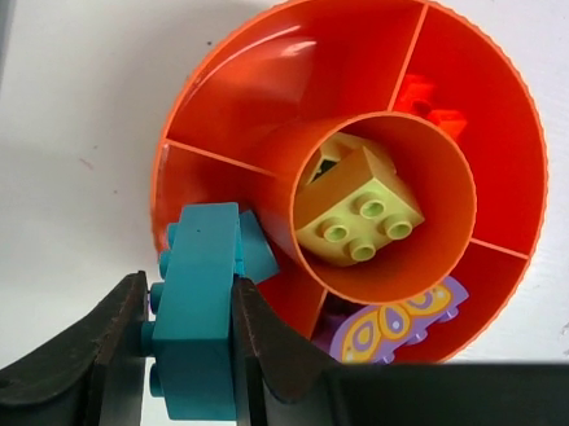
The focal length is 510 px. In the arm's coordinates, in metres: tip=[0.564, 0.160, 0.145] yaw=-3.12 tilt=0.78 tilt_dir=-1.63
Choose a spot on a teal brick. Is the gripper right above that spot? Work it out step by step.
Teal brick: at (195, 345)
Where the gripper would land: (189, 286)
Offset right in the picture ~ 0.000 m
Offset up in the picture ~ -0.008 m
Picture right, in the arm's axes = (cos(yaw), sin(yaw)) = (cos(-3.12), sin(-3.12)) = (-1.000, -0.022)
Picture up, in the arm's axes = (-sin(yaw), cos(yaw)) = (0.022, -1.000)
Move = offset right * picture right + offset up * picture up = 0.000 * (-1.000, -0.022) + (-0.008) * (0.022, -1.000) = (0.000, 0.008) m
Target = tip + move = (0.564, 0.160) + (0.000, 0.008) = (0.564, 0.168) m
Length of the move = sqrt(0.000**2 + 0.008**2) = 0.008 m
Lined up (within 0.02 m)? 0.008 < 0.02, so yes
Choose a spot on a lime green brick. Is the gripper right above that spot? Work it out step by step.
Lime green brick: at (359, 215)
Where the gripper would land: (189, 286)
Offset right in the picture ~ 0.059 m
Offset up in the picture ~ 0.018 m
Picture right, in the arm's axes = (cos(yaw), sin(yaw)) = (cos(-3.12), sin(-3.12)) = (-1.000, -0.022)
Picture up, in the arm's axes = (-sin(yaw), cos(yaw)) = (0.022, -1.000)
Move = offset right * picture right + offset up * picture up = 0.059 * (-1.000, -0.022) + 0.018 * (0.022, -1.000) = (-0.059, -0.019) m
Target = tip + move = (0.564, 0.160) + (-0.059, -0.019) = (0.505, 0.141) m
Length of the move = sqrt((-0.059)**2 + (-0.019)**2) = 0.062 m
Lined up (within 0.02 m)? 0.062 >= 0.02, so no
